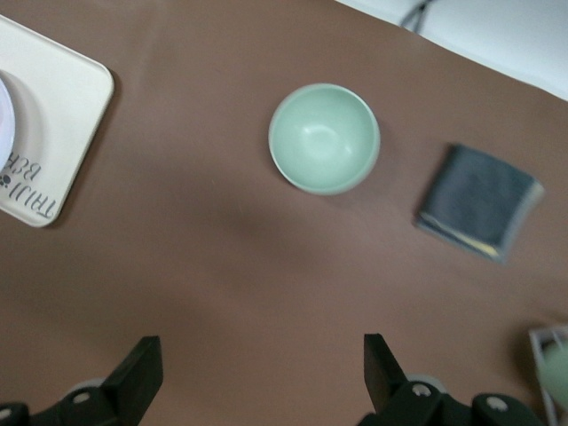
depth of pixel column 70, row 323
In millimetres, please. 522
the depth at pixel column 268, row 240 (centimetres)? 49.0
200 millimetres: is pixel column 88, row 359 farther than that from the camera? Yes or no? Yes
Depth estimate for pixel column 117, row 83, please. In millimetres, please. 512
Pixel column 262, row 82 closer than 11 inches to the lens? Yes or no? No
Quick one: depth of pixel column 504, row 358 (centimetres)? 45.7
